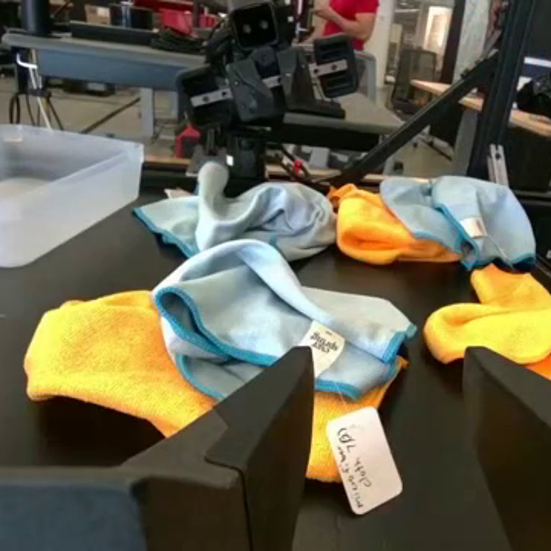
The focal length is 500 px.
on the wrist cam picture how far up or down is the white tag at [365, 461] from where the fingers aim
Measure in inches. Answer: Offset is 5.2 inches down.
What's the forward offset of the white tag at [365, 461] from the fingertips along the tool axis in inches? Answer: I'd say 4.9 inches.
